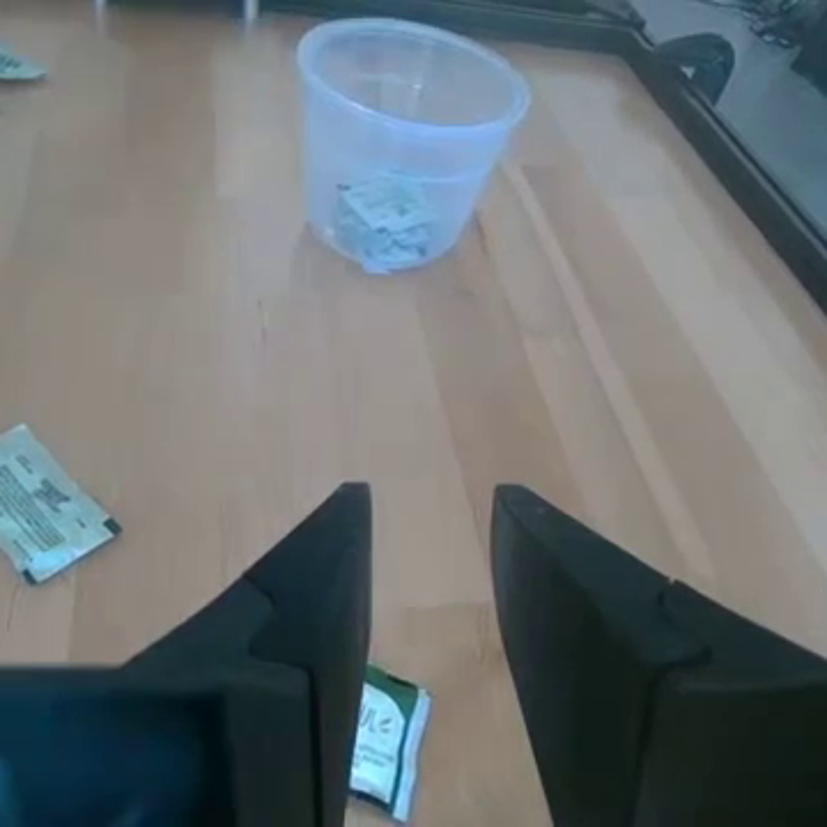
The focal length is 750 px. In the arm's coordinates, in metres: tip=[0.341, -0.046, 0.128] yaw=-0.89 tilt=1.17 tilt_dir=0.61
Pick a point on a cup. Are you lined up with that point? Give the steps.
Cup: pixel (410, 134)
Where the gripper would land if it went straight down: below the image
Error right in the image ≈ 0.015 m
Error up in the image ≈ 0.233 m
Image right, in the arm's axes = (cos(yaw), sin(yaw)) = (cos(-0.89), sin(-0.89)) = (0.629, -0.777)
Image up, in the arm's axes = (-sin(yaw), cos(yaw)) = (0.777, 0.629)
Move = error right × image right + error up × image up = 0.015 × (0.629, -0.777) + 0.233 × (0.777, 0.629) = (0.190, 0.135) m
New position = tip + move = (0.341, -0.046) + (0.190, 0.135) = (0.531, 0.089) m
Length of the move = √(0.190² + 0.135²) = 0.233 m
Lined up (within 0.02 m)? 0.233 ≥ 0.02, so no
